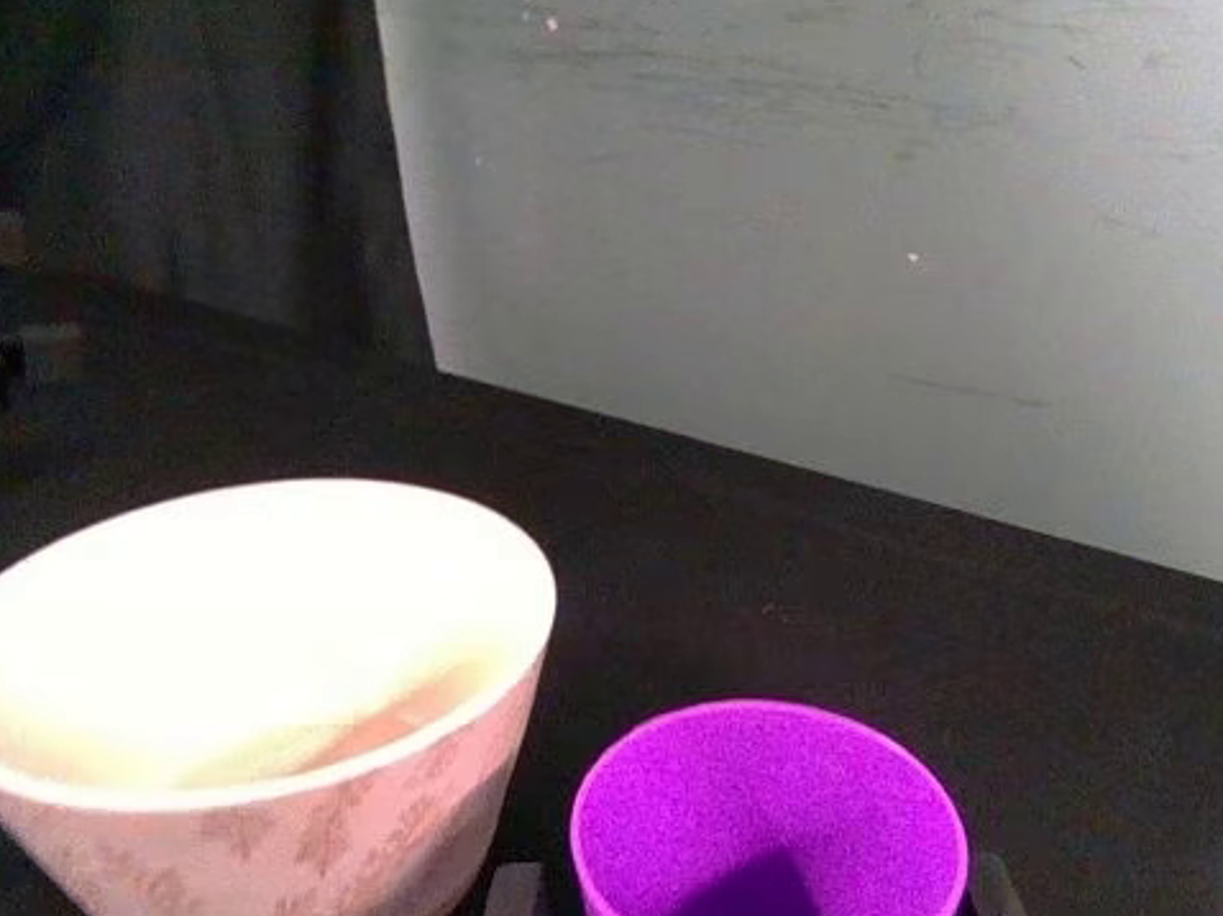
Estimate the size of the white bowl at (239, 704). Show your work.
Physical size ≈ 13.3 cm
Edges: (64, 891), (477, 504)
Apparent size = √((477 - 64)² + (891 - 504)²) = 566 px
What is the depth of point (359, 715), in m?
0.300
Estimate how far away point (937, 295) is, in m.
0.720
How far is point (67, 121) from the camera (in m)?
0.781
